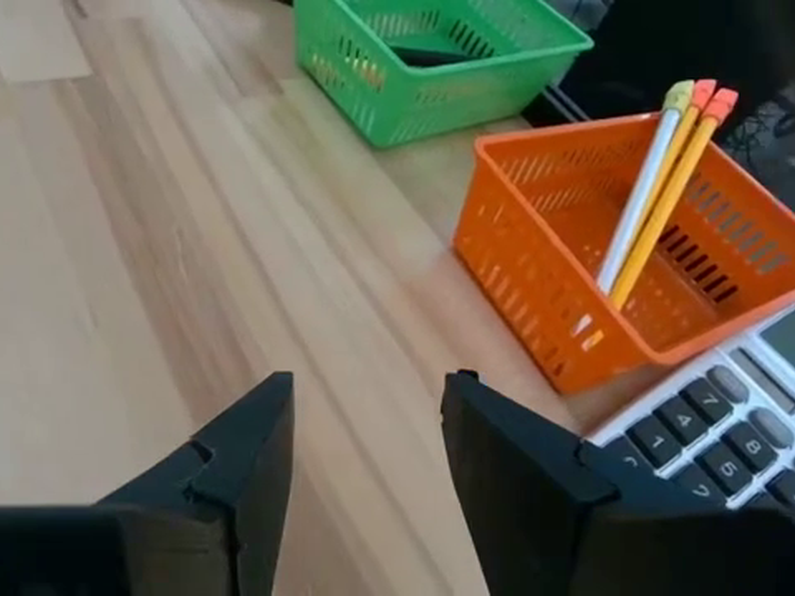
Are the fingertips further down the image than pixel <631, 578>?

No.

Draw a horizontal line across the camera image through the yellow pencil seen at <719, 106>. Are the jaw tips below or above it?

The jaw tips appear below the yellow pencil seen at <719, 106> in the camera image.

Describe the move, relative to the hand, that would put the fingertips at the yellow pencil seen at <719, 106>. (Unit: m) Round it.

Move 0.19 m right, 0.05 m up and 0.19 m forward.

